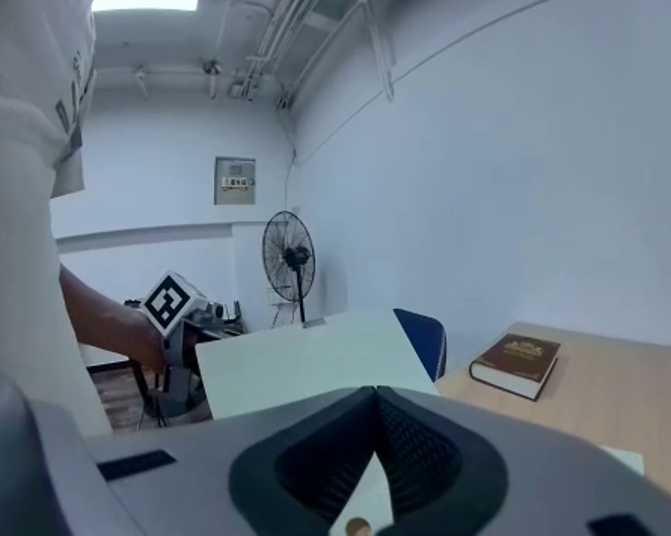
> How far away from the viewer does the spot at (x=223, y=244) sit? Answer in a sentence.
From where the picture was taken, the spot at (x=223, y=244) is about 2.52 metres away.
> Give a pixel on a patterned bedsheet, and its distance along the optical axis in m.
This image doesn't seem to have a patterned bedsheet in it.
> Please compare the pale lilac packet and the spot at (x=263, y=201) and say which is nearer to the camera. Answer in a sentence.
I don't see any pale lilac packet in this image.
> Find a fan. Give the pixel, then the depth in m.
(x=290, y=261), 2.00 metres
